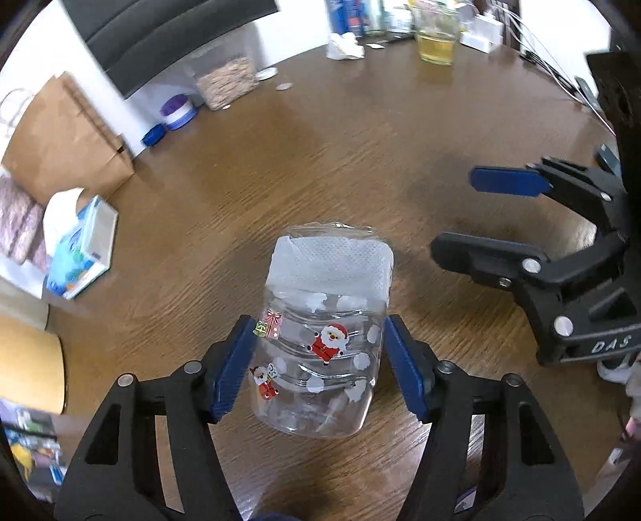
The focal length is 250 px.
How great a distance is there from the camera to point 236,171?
0.774ft

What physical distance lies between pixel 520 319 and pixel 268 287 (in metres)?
0.17

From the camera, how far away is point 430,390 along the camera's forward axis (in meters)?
0.07

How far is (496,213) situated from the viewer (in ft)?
0.52

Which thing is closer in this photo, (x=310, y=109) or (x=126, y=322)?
(x=126, y=322)

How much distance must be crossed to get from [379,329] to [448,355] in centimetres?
6.3

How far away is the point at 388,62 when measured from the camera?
0.996 feet

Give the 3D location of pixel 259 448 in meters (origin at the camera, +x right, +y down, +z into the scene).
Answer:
(-0.041, 0.127, 0.126)

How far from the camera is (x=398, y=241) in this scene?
0.551ft

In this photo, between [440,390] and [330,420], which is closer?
[440,390]

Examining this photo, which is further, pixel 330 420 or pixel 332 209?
pixel 332 209

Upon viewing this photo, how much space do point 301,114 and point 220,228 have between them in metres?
0.17

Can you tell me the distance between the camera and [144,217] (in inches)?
9.72

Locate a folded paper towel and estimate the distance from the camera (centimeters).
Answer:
(331, 265), 11.9 centimeters

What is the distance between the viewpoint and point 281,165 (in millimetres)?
225

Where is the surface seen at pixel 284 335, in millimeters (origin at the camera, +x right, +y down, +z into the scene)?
(-16, 34, 106)

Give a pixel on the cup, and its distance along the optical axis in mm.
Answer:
(323, 341), 104 mm

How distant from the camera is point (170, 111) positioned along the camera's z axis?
0.31 m

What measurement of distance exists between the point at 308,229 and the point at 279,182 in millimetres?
105

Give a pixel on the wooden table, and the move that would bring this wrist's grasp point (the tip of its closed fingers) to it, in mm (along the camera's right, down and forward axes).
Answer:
(361,140), offset (40, -150, 89)
